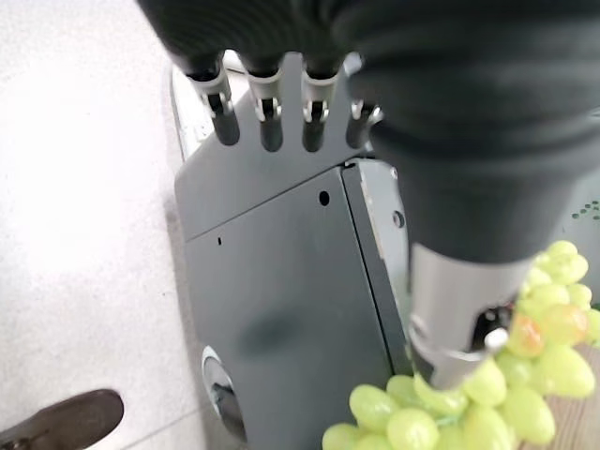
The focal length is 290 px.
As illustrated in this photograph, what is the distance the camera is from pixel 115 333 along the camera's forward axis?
0.462m

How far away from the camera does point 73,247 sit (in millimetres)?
458

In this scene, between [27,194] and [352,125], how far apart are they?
1.726ft

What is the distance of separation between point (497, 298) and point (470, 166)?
3.2 centimetres

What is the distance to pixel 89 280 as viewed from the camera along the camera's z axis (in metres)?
0.458

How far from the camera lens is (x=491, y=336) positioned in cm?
7.0

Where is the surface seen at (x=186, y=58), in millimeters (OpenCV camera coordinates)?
(-33, -51, 82)

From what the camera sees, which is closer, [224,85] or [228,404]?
[224,85]

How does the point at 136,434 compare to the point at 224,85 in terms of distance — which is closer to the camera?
the point at 224,85

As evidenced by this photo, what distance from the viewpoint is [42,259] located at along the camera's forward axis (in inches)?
17.02

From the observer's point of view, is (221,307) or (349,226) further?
(221,307)

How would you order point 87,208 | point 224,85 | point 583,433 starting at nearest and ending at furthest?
point 224,85 → point 583,433 → point 87,208

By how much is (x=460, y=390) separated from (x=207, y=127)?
1.978 ft

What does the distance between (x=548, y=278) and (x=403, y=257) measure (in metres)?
0.097

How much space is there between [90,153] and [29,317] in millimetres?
272

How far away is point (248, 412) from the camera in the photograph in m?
0.355

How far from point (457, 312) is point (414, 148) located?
4.0 centimetres

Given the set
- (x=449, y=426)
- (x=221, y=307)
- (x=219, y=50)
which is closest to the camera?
(x=219, y=50)

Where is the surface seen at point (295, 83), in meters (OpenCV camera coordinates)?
(-0.008, -0.129, 0.241)

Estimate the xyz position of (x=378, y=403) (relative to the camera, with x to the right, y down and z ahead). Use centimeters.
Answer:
(4.0, 8.9, 16.2)

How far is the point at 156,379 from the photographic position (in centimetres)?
47.9

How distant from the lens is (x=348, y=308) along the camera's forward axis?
0.214 metres

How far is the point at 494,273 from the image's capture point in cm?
6.0
